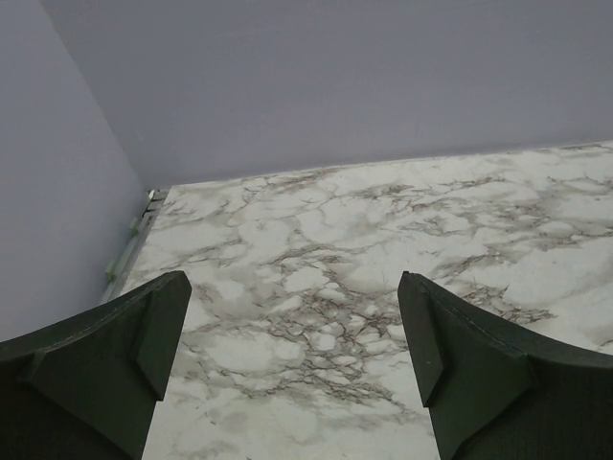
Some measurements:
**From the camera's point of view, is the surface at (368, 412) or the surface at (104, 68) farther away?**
That's the surface at (104, 68).

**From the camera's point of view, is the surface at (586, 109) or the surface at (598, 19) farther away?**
That's the surface at (586, 109).

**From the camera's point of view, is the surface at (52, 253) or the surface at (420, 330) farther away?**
That's the surface at (52, 253).

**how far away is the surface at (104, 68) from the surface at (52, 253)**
approx 294 mm

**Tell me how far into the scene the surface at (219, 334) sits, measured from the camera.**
455 mm from the camera.

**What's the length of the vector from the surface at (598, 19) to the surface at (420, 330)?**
approx 625 mm

